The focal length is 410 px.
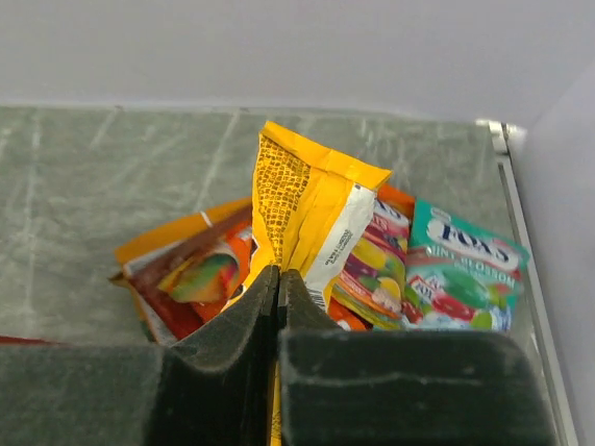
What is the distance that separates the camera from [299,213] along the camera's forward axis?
15.3 centimetres

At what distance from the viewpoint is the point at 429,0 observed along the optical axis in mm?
375

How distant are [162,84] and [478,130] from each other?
0.398m

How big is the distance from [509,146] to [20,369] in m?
0.595

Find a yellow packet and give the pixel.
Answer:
(311, 202)

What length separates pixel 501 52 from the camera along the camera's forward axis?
1.402ft

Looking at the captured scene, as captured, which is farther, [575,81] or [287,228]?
[575,81]

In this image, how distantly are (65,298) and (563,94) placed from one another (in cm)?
58.9

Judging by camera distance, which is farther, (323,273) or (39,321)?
(39,321)

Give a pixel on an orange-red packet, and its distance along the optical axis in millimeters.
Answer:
(191,276), 328 millimeters

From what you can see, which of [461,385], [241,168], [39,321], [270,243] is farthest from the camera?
[241,168]

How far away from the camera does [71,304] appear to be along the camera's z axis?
40.8 centimetres

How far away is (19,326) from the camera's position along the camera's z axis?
1.303ft

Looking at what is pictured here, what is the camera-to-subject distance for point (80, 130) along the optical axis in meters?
0.492

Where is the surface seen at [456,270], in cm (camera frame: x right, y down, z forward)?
(15.8, 4.7, 40.4)

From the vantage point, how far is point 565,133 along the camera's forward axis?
1.514 ft

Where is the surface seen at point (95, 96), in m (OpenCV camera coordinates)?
(-0.247, -0.155, 0.499)

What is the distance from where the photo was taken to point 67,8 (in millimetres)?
388

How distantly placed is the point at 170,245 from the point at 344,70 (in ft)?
0.886
